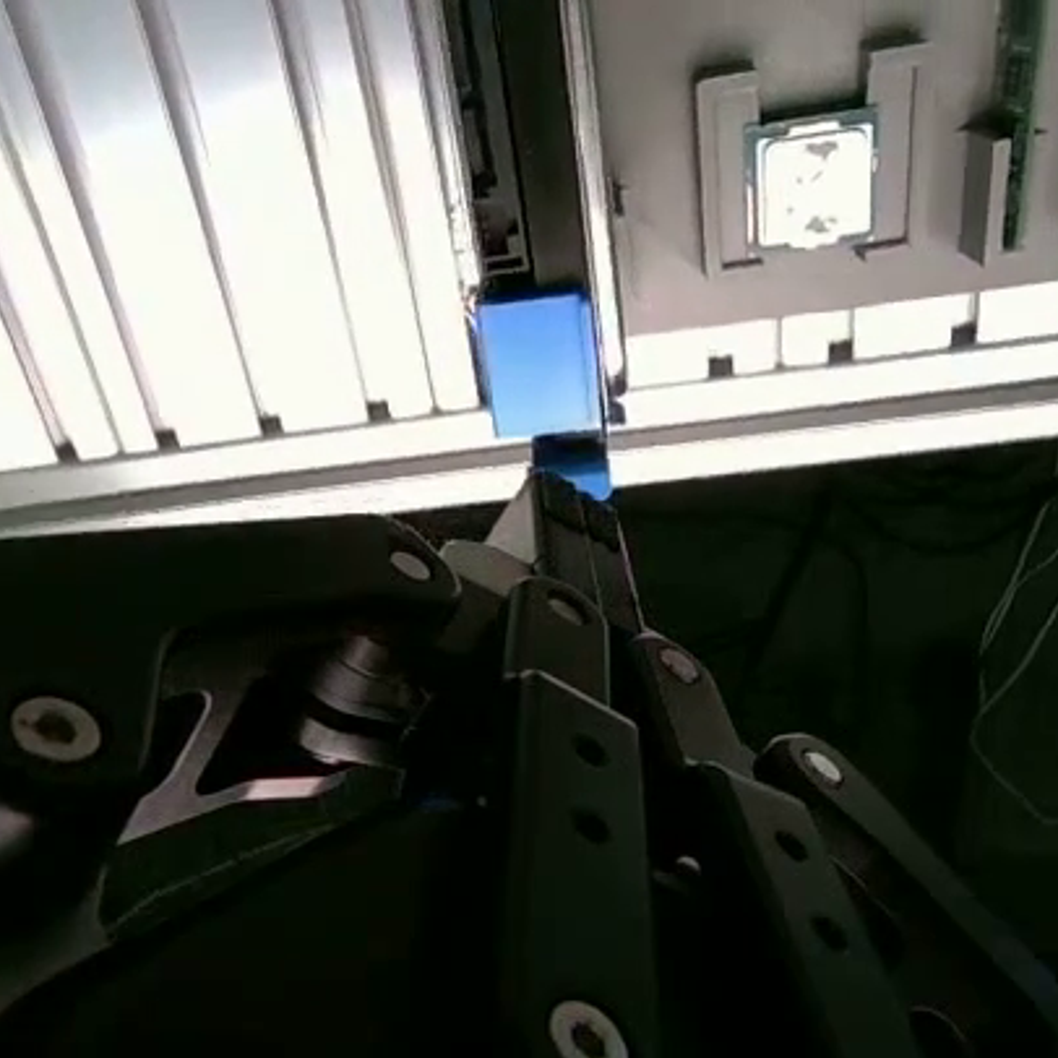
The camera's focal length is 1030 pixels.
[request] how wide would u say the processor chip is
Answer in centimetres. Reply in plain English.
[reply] 3.6 cm or so.
